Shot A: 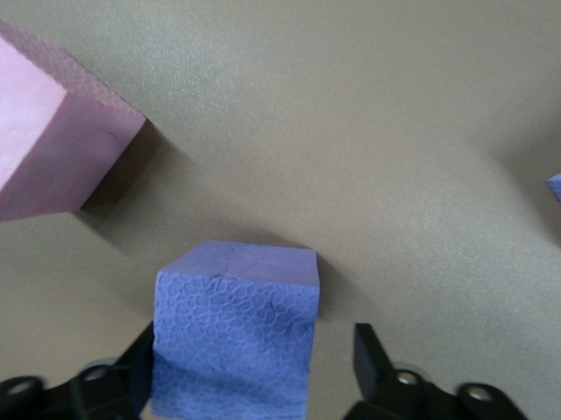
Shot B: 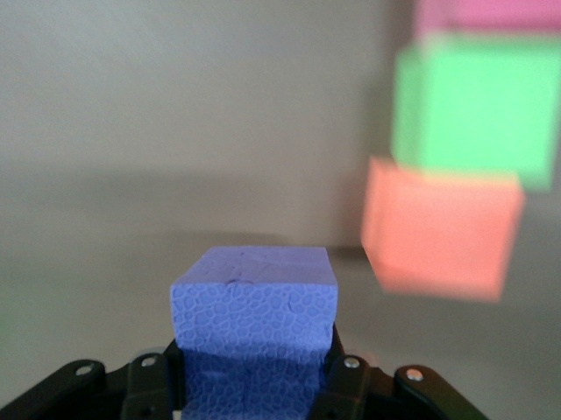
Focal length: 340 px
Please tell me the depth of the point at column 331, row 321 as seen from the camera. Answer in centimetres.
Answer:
12.5 centimeters
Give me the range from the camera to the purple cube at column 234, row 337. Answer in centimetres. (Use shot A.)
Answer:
11.9 centimeters
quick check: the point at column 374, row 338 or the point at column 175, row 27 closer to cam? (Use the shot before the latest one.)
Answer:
The point at column 374, row 338
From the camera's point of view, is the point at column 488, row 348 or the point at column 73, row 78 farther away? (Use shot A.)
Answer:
The point at column 488, row 348
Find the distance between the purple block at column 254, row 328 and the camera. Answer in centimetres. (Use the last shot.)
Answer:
12.5 centimeters
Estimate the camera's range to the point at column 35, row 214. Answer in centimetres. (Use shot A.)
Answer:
14.8 centimeters
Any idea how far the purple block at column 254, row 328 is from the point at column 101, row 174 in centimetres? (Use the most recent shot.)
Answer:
17.8 centimeters
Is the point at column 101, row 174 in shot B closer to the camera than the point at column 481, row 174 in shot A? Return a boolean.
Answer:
False
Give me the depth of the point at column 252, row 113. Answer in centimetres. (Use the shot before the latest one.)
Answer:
17.2 centimeters
